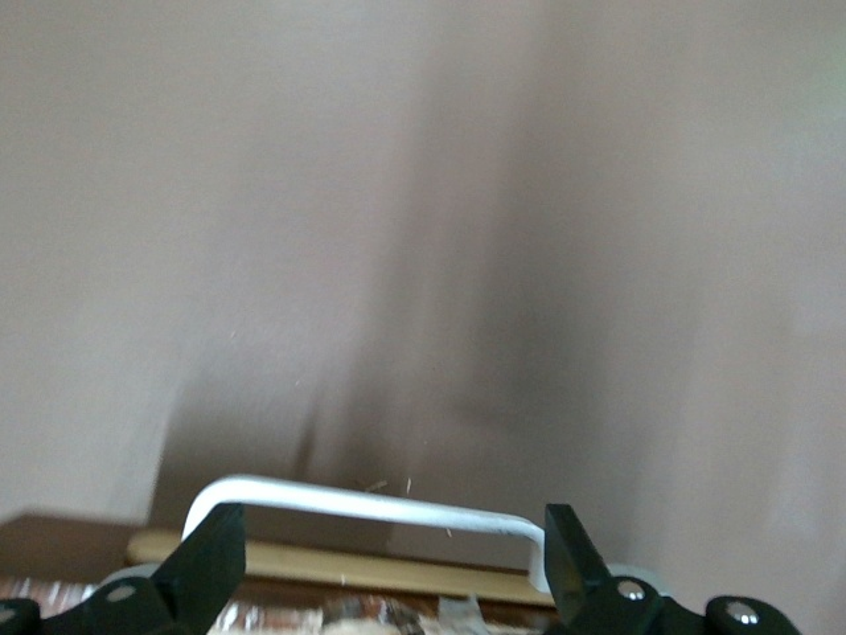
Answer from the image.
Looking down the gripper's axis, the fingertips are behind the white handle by 14.5 cm.
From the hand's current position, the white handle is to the left.
